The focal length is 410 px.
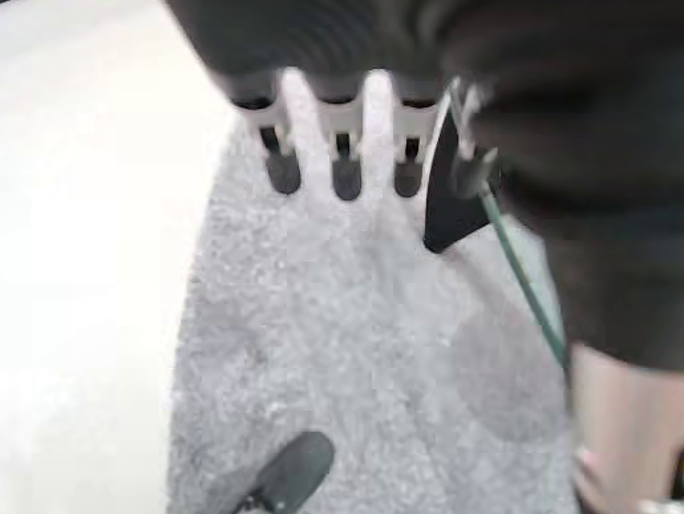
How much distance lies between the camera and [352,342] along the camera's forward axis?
0.657 metres

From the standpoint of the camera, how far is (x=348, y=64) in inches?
2.65

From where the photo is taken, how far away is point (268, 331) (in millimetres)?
668

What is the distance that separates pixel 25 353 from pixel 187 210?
320 millimetres

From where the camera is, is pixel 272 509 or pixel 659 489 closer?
pixel 659 489

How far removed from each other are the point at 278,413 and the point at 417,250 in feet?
1.151

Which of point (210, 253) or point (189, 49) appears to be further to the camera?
point (189, 49)

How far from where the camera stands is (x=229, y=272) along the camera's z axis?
2.333 feet

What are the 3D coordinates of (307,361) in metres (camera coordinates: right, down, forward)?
(-0.055, 0.165, 0.647)

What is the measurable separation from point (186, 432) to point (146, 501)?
0.318ft

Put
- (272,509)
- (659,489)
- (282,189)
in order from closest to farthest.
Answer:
(659,489), (282,189), (272,509)

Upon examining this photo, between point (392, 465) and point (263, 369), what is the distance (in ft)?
0.787

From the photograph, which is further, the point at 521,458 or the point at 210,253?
the point at 210,253

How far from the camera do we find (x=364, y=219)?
2.454ft

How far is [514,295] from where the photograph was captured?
68.6 cm

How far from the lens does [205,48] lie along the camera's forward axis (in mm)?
66

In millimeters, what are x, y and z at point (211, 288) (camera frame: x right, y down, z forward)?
(-212, 54, 700)

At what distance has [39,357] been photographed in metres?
0.657

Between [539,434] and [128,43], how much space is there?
3.451 ft

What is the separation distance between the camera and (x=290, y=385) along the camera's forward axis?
632mm

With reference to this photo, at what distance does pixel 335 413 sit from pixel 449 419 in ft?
0.569

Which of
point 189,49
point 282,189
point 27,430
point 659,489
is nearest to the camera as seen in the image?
point 659,489

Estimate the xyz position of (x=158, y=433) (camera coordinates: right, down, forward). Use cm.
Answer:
(-26.3, 25.5, 60.9)
